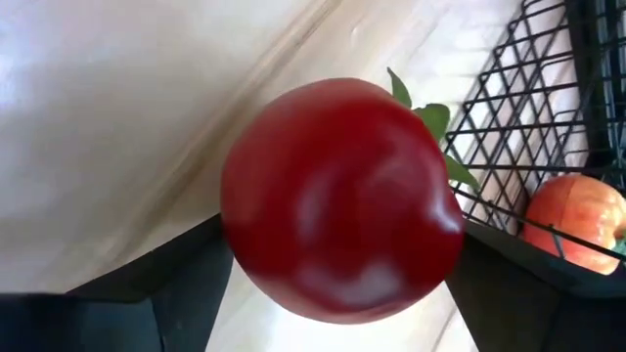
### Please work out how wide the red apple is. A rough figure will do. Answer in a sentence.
The real width of the red apple is roughly 56 mm.

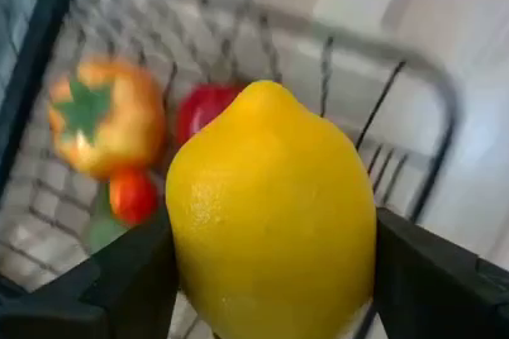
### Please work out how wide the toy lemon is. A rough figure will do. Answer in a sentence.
The real width of the toy lemon is roughly 56 mm.

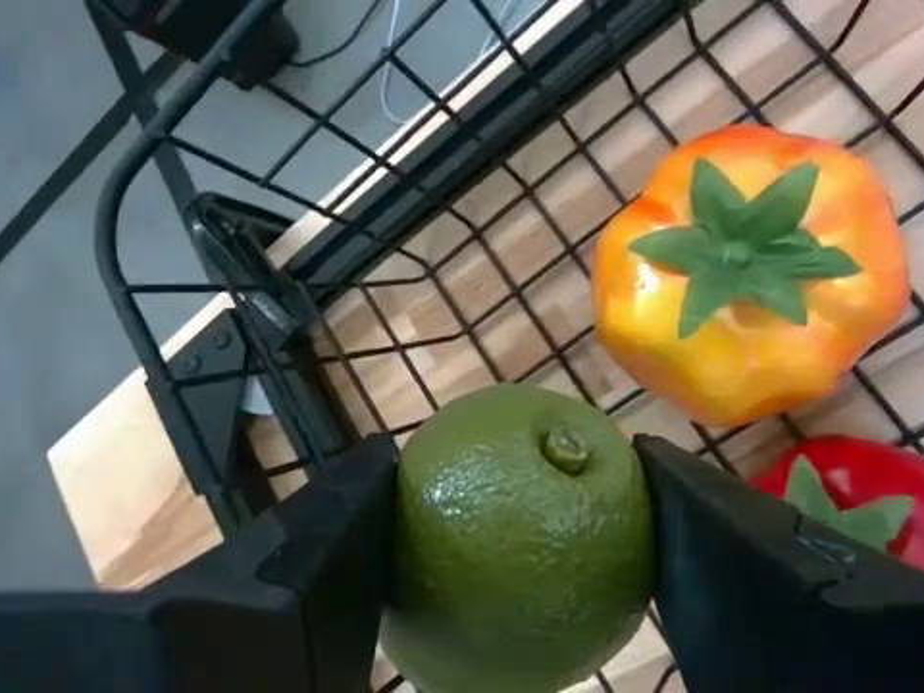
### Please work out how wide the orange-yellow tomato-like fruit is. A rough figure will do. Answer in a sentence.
The real width of the orange-yellow tomato-like fruit is roughly 75 mm.

